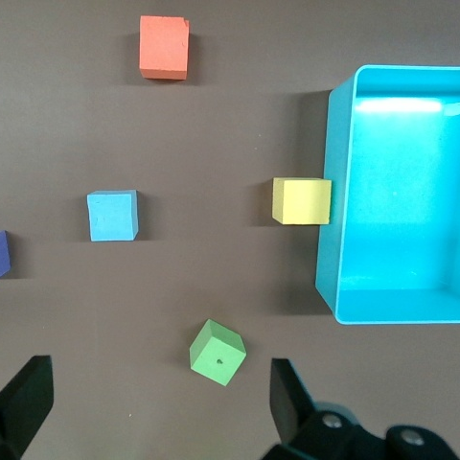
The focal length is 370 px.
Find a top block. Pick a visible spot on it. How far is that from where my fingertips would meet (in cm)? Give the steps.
Where the fingertips would meet: at (164, 366), depth: about 16.4 cm
Top block: at (164, 35), depth: about 45.1 cm
Ahead = object depth - fingertip depth = 45.1 - 16.4 = 28.7 cm
Right of the fingertips: about -2.0 cm
Down from the fingertips: about -29.9 cm
Distance = sqrt(ahead^2 + right^2 + down^2) = sqrt(28.7^2 + (-2.0)^2 + (-29.9)^2) = 41.5 cm
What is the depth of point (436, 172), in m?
0.548
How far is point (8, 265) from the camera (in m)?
0.555
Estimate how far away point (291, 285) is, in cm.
58.2
